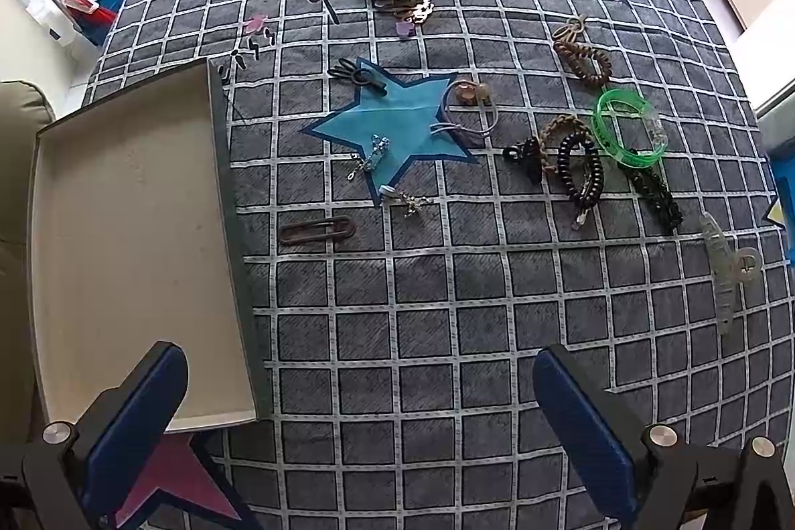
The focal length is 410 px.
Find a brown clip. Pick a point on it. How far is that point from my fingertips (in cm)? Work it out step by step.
Where the fingertips would meet: at (356, 334), depth ≈ 13.1 cm
Brown clip: at (336, 230), depth ≈ 31.0 cm
Forward = object depth - fingertip depth = 31.0 - 13.1 = 17.9 cm
Right of the fingertips ≈ -1.5 cm
Down from the fingertips ≈ -3.2 cm
Total distance = √(forward² + right² + down²) = √(17.9² + (-1.5)² + (-3.2)²) = 18.2 cm
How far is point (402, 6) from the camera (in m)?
0.362
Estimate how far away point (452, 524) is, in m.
0.246
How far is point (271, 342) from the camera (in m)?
0.293
